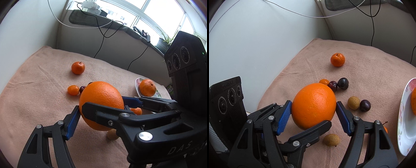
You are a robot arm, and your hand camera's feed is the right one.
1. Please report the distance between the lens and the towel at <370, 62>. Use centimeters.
Roughly 17.2cm.
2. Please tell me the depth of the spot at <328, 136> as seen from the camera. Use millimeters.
Roughly 117mm.
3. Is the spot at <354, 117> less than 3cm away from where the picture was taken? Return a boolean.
False
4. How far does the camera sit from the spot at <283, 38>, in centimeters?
Roughly 26.5cm.
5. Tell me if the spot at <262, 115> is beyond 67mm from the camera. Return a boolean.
True
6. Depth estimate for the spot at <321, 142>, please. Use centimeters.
Roughly 12.7cm.
